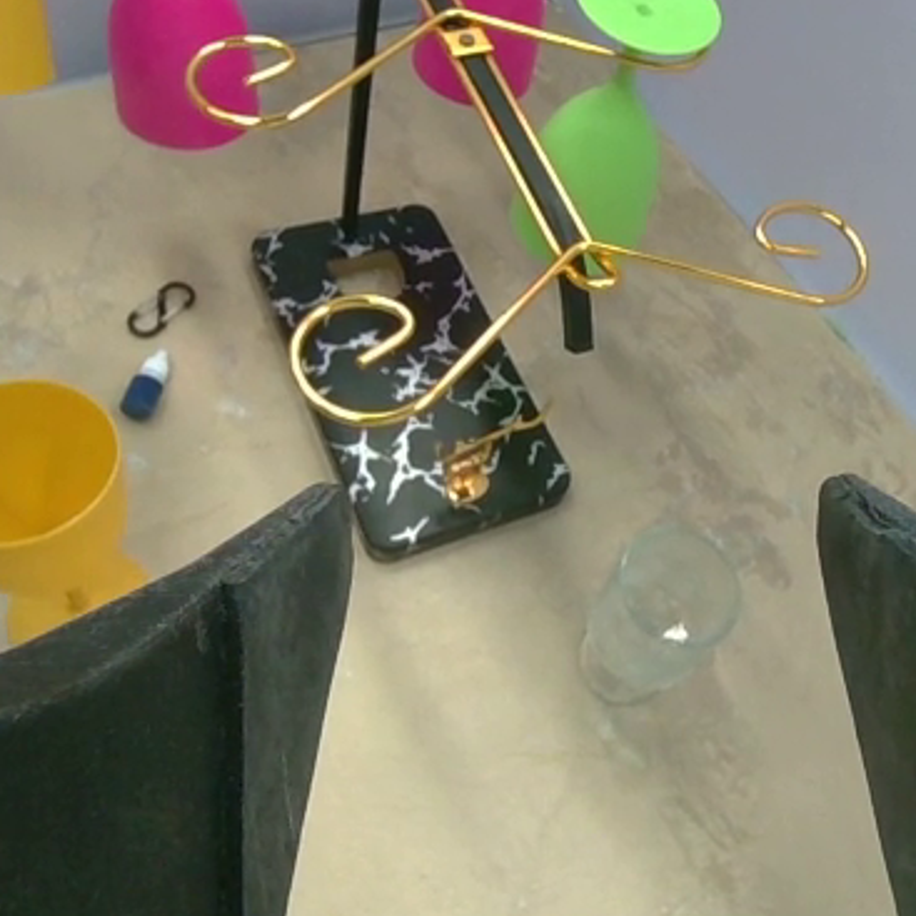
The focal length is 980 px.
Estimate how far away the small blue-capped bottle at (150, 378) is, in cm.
65.3
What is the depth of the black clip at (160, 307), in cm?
66.6
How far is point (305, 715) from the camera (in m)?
0.126
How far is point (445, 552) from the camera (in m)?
0.616
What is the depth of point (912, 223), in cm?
73.6
